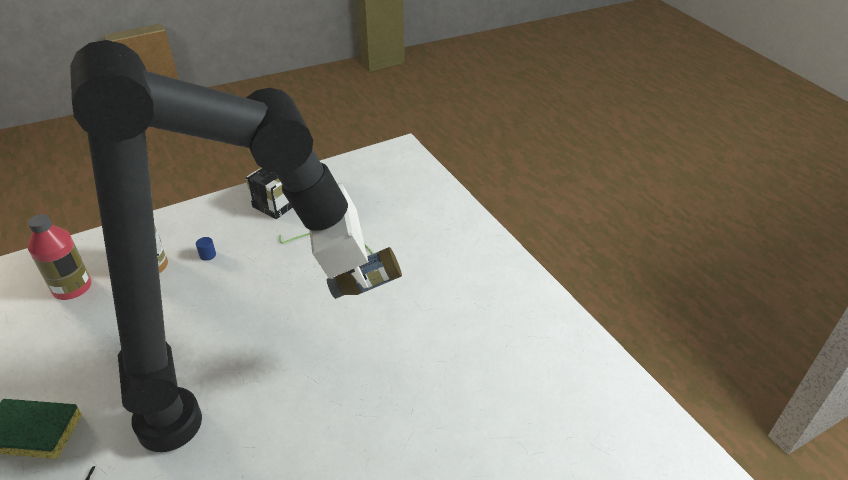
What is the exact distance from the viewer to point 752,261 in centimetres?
241.7

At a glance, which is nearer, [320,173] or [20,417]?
[320,173]

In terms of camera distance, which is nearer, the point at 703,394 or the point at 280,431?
the point at 280,431

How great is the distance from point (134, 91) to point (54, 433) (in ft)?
1.81

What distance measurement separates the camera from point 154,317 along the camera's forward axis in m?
0.77

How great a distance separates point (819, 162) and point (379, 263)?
106.59 inches

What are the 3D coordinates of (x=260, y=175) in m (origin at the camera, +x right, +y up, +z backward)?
(-0.307, 0.121, -1.247)

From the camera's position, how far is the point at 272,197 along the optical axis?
48.40 inches

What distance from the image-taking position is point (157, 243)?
3.707 ft

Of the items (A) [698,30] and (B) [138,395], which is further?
(A) [698,30]

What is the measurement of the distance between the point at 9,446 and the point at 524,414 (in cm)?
69.4

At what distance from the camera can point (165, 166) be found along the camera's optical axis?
286.7cm

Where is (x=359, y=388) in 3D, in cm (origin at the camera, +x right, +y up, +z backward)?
(-9.5, -21.8, -97.5)

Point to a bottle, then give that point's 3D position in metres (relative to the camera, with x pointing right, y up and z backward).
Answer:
[372,274], at (-0.068, -0.045, -0.871)

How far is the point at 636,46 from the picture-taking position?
146.76 inches

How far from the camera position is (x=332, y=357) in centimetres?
101.8

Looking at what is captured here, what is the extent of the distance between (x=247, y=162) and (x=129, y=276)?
7.377ft

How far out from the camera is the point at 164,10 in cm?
307.7

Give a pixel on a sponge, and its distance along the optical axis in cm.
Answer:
(36, 427), 89.8 cm
